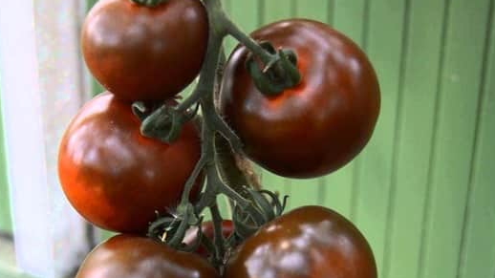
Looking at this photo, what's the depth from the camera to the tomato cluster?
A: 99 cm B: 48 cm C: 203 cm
B
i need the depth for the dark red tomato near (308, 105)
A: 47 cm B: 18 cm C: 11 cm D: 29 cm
A
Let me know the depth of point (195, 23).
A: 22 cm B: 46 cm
B
